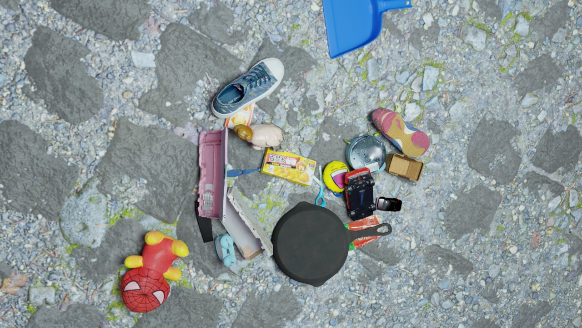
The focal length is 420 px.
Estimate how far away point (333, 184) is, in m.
1.243
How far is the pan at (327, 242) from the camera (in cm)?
120.2
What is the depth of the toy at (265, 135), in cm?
111.3
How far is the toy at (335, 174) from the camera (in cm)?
123.2
